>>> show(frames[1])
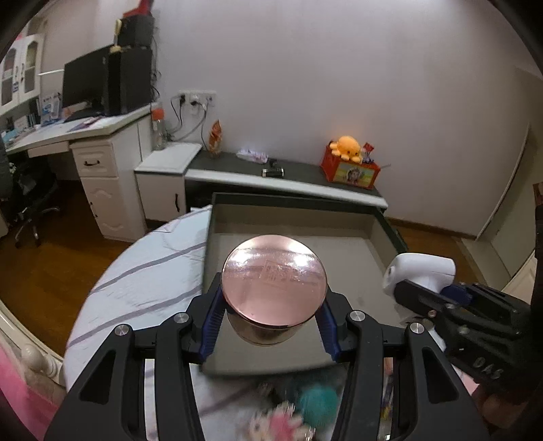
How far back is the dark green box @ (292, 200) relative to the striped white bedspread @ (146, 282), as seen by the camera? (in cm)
Around 8.9 centimetres
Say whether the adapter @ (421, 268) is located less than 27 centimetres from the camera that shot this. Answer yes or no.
Yes
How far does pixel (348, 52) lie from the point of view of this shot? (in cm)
Around 83.6 centimetres
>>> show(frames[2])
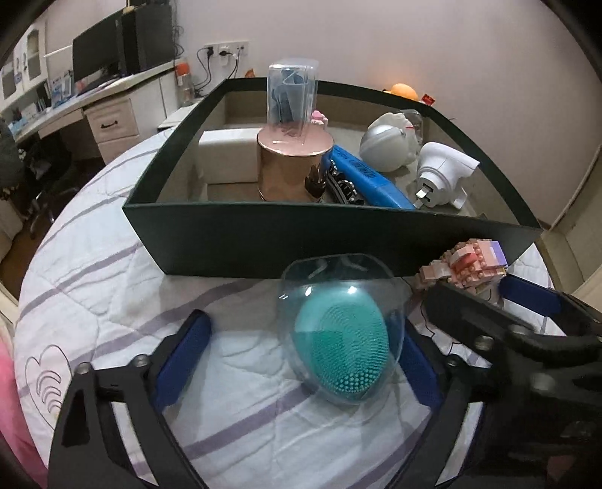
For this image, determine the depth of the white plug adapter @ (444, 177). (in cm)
Around 15.1 centimetres
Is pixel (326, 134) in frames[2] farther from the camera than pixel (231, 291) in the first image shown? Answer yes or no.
Yes
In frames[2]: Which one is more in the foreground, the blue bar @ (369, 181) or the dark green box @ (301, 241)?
The dark green box
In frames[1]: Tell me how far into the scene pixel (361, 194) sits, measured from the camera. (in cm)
Around 113.9 centimetres
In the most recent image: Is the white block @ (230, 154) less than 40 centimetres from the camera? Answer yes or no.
Yes
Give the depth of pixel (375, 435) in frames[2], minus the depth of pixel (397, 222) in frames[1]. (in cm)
-158.7 centimetres
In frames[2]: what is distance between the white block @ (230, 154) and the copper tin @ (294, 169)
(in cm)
Around 5.8 centimetres
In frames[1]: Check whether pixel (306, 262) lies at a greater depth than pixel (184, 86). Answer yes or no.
No
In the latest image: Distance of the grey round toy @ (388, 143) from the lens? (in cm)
Around 16.6 centimetres
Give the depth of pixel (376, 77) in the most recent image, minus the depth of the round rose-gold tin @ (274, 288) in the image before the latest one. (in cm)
85.7 centimetres
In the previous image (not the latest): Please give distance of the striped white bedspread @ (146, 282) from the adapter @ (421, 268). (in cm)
Around 27.8 centimetres
